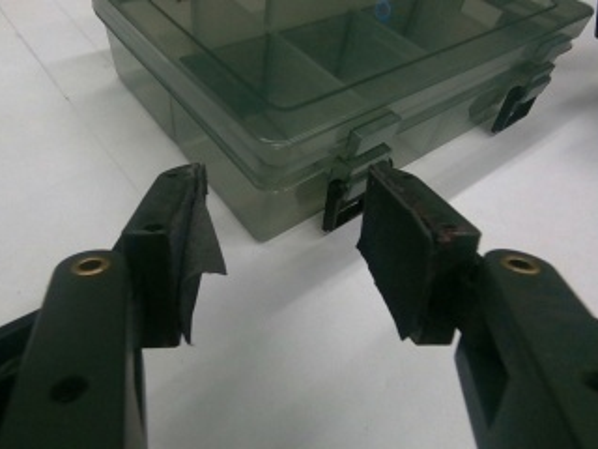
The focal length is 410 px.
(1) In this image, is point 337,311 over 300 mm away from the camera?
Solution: No
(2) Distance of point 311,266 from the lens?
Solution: 150 mm
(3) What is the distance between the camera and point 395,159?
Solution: 179 mm
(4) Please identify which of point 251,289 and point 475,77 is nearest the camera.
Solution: Point 251,289
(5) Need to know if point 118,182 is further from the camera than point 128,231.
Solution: Yes
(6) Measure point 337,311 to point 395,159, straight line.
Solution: 74 mm
